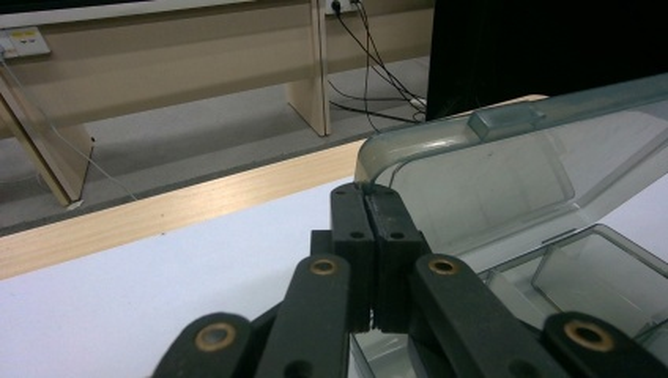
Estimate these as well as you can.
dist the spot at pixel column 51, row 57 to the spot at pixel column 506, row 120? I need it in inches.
Around 60.6 in.
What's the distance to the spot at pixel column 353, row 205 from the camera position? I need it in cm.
Around 9.7 cm.
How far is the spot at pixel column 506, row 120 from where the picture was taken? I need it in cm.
Around 10.2 cm.
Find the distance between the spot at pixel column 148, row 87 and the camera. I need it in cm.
Around 135.8 cm.
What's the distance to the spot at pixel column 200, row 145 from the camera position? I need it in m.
Around 1.809 m.
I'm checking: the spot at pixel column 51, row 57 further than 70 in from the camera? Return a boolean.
False
